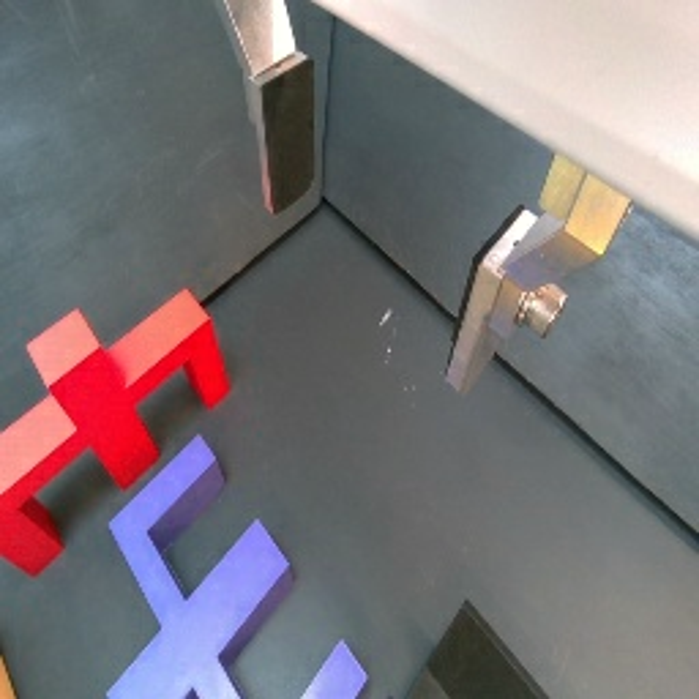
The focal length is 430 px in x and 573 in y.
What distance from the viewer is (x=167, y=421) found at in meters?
0.327

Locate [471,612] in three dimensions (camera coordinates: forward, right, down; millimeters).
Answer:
(231, 71, 106)

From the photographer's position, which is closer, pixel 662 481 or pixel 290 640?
pixel 290 640

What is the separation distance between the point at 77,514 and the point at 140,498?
0.209 ft

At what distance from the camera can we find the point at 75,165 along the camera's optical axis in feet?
1.042

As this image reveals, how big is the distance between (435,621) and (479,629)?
4.2 centimetres

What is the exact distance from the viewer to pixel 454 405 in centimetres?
33.6

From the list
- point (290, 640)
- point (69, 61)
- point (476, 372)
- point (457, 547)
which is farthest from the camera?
point (69, 61)

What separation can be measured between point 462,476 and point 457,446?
18mm

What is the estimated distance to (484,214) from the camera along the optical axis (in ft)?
1.168

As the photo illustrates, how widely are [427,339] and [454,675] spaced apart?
0.193 meters

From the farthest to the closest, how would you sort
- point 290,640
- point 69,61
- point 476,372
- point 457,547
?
1. point 69,61
2. point 457,547
3. point 290,640
4. point 476,372

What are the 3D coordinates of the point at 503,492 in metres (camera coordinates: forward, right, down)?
(0.303, 0.116, 0.075)

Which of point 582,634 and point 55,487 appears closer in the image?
point 582,634

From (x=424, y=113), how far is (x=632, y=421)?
0.827 feet

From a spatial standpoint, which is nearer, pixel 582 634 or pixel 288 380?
pixel 582 634

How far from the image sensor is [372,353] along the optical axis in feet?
1.174

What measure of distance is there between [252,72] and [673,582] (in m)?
0.334

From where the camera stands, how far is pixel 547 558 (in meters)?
0.282

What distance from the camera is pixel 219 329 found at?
0.369 m

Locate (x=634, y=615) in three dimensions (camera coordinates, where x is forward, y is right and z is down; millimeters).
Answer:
(266, 184, 124)

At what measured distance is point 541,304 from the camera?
0.124 metres

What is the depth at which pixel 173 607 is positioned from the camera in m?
0.238
